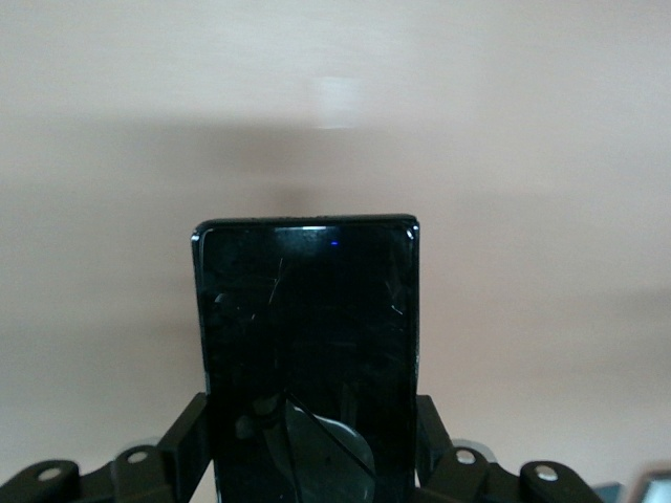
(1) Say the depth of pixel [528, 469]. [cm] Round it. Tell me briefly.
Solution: It's roughly 10 centimetres from the lens.
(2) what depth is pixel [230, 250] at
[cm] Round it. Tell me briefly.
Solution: About 13 centimetres.
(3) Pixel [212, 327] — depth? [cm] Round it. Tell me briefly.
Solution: It's 13 centimetres away.
